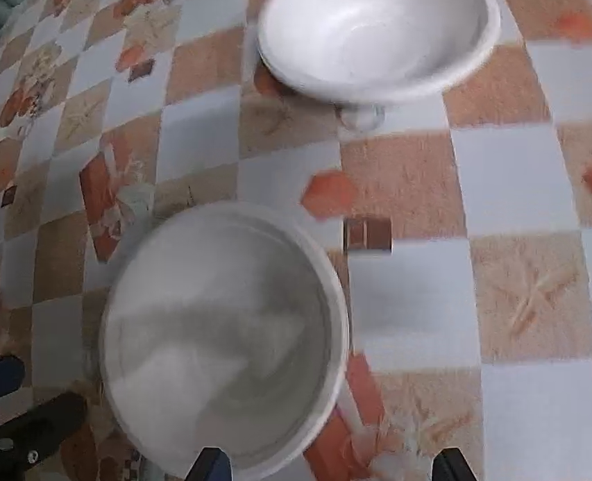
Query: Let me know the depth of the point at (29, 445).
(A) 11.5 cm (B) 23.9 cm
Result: (A) 11.5 cm
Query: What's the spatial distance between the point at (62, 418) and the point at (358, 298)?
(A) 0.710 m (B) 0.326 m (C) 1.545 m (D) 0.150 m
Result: (D) 0.150 m
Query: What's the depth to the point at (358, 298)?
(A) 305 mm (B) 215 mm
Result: (B) 215 mm
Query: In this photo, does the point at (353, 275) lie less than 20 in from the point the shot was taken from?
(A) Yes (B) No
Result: (A) Yes
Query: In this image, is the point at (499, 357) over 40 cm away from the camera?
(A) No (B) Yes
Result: (A) No
